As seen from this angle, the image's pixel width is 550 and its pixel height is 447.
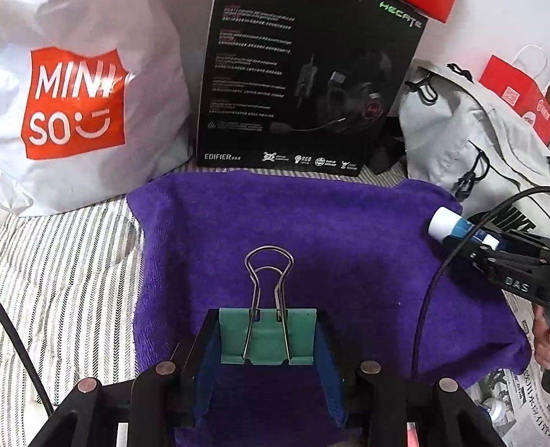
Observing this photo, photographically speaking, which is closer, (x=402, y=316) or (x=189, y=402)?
(x=189, y=402)

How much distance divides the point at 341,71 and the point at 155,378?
0.918ft

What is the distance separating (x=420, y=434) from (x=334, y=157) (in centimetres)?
30.1

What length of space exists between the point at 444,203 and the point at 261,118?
0.790 feet

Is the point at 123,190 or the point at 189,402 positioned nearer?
the point at 189,402

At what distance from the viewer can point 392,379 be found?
0.208ft

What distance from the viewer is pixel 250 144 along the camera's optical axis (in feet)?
0.923

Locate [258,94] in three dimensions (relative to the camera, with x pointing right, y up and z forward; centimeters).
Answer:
(-1.5, 12.6, 23.9)

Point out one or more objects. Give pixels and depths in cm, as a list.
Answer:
- black headset box (306, 63): 22.2 cm
- green binder clip (267, 336): 10.3 cm

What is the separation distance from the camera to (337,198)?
26.1 centimetres

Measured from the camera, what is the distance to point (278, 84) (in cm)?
23.5

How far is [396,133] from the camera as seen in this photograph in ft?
1.222

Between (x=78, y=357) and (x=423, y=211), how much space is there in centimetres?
36.7

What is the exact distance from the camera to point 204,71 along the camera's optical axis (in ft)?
0.684

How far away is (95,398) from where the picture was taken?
50 millimetres

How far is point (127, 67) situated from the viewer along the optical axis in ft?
0.409

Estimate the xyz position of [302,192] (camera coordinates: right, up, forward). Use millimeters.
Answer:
(26, 29, 250)

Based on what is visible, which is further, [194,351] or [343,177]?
[343,177]
